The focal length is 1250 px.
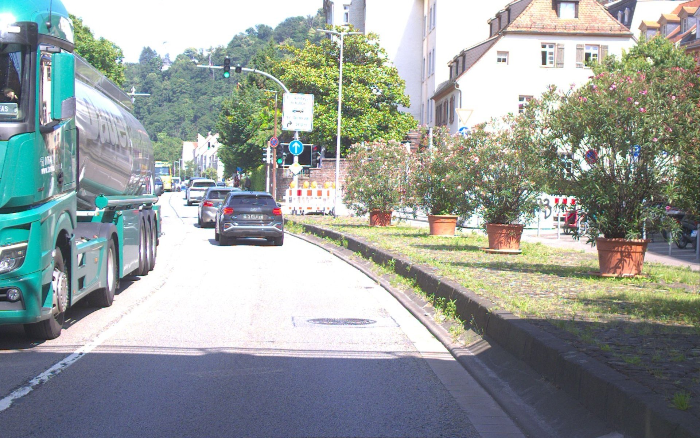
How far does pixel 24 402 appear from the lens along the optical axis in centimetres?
935

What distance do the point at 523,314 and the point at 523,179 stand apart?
1309cm

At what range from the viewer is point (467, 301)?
14769 millimetres

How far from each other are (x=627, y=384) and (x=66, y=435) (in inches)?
141

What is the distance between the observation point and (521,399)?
9.36 meters

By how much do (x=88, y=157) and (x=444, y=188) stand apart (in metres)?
18.0

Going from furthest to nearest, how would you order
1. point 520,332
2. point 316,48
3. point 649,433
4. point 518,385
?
point 316,48
point 520,332
point 518,385
point 649,433

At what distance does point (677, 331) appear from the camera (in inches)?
432

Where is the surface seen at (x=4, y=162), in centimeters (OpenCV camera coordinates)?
(-331, -50, 1207)

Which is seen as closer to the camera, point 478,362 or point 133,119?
point 478,362

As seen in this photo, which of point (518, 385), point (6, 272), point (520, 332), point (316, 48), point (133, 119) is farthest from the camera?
point (316, 48)

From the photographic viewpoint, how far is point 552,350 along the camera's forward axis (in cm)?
970

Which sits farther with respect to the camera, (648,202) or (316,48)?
(316,48)

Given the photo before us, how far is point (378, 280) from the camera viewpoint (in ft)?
73.4

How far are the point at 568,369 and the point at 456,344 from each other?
155 inches

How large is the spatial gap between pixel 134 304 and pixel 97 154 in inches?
85.5

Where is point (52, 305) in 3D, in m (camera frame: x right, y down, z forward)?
(-2.92, 0.89, 12.36)

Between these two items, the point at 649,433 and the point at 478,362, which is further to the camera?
the point at 478,362

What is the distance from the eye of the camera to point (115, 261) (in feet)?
53.6

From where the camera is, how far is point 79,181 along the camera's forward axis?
13.7 metres

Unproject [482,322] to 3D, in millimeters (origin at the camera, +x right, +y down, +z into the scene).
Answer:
(1427, 1133, 13193)

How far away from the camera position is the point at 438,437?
8.00m

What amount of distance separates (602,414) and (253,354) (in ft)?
16.3
